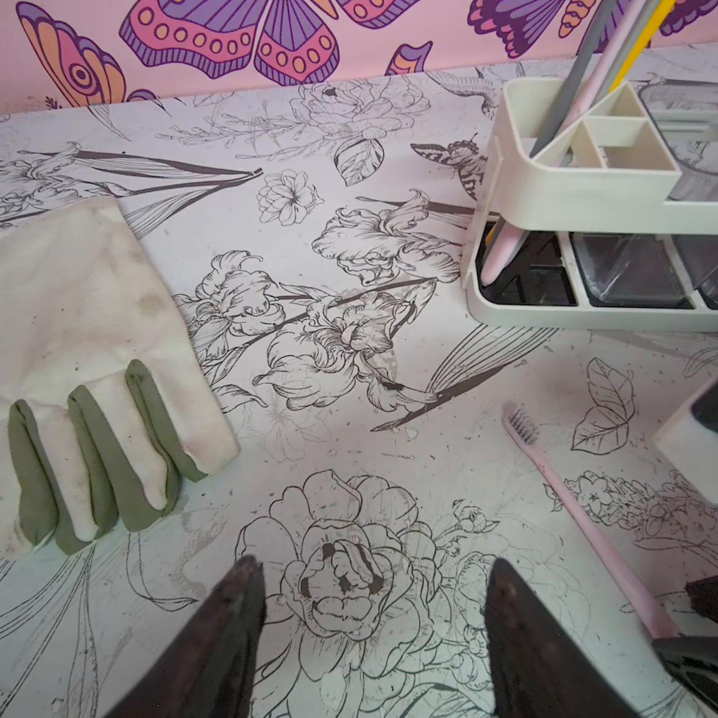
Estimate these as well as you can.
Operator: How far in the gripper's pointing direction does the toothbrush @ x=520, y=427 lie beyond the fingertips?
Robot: around 13.4 cm
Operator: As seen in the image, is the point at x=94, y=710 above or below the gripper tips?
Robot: below
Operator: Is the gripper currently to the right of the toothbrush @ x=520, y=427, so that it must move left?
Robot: no
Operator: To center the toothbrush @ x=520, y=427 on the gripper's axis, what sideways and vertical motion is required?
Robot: 8.7 cm to the right and 5.9 cm down
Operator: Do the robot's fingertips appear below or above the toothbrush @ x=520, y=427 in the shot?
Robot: below
